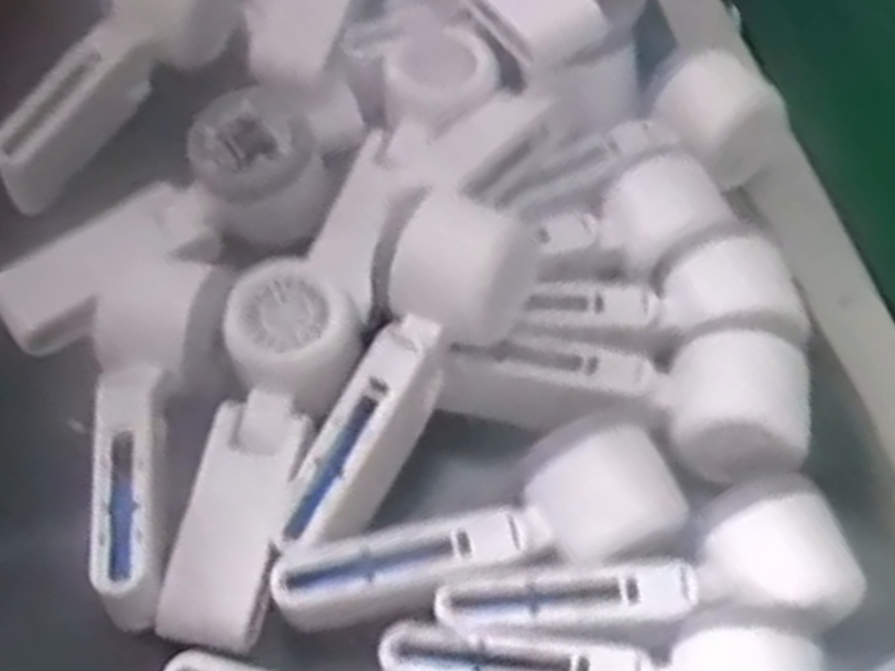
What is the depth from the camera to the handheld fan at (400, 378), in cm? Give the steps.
Edge pixels: (462, 195), (311, 546)
Real span parallel to the image plane ≈ 15.6 cm
Span in the image = √((462 − 311)² + (546 − 195)²) = 382 px
Focal length ≈ 1250 px
Depth = focal length × real span / span in the image = 1250 × 15.6 / 382 = 51.0 cm
